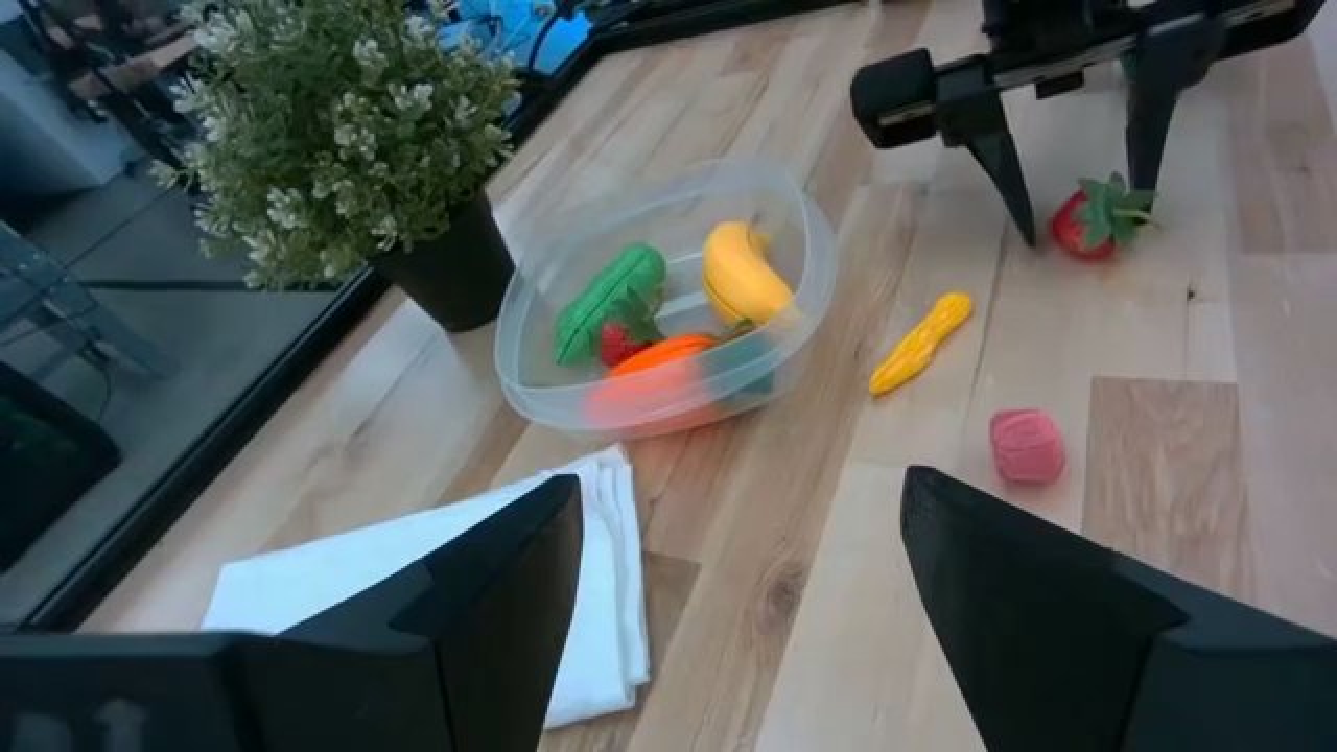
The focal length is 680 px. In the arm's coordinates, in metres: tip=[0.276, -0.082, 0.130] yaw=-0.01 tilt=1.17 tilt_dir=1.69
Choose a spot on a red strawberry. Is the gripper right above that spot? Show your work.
Red strawberry: at (1087, 222)
Going straight down, the gripper lands: below the image
Gap right in the image ~ 0.153 m
Gap up in the image ~ 0.213 m
Image right, in the arm's axes = (cos(yaw), sin(yaw)) = (cos(-0.01), sin(-0.01)) = (1.000, -0.010)
Image up, in the arm's axes = (-sin(yaw), cos(yaw)) = (0.010, 1.000)
Move = gap right * image right + gap up * image up = 0.153 * (1.000, -0.010) + 0.213 * (0.010, 1.000) = (0.155, 0.211) m
Goal = tip + move = (0.276, -0.082) + (0.155, 0.211) = (0.431, 0.129) m
Length of the move = sqrt(0.155**2 + 0.211**2) = 0.262 m
Lined up (within 0.02 m)? 0.262 >= 0.02, so no
